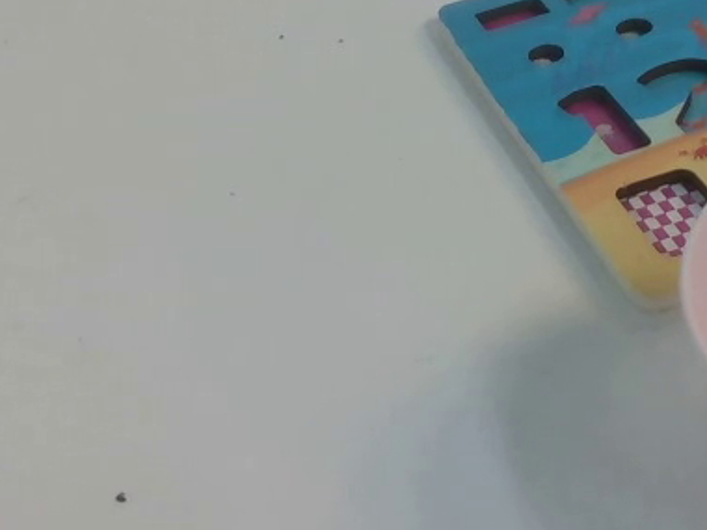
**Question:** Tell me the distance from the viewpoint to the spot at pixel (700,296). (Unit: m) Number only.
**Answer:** 0.269

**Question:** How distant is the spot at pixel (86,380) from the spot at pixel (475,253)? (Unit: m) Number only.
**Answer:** 0.126

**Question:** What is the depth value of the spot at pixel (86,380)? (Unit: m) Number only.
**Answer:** 0.346

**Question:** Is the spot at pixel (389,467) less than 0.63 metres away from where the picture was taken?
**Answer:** Yep

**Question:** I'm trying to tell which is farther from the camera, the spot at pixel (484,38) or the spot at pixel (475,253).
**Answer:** spot at pixel (484,38)

